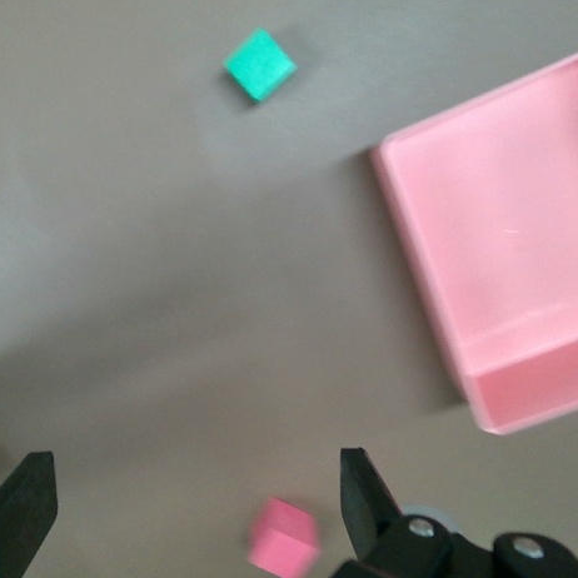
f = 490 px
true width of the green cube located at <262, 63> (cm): 5
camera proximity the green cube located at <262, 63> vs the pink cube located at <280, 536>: green cube
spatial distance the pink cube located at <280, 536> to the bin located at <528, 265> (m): 0.43
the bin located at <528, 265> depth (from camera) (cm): 55
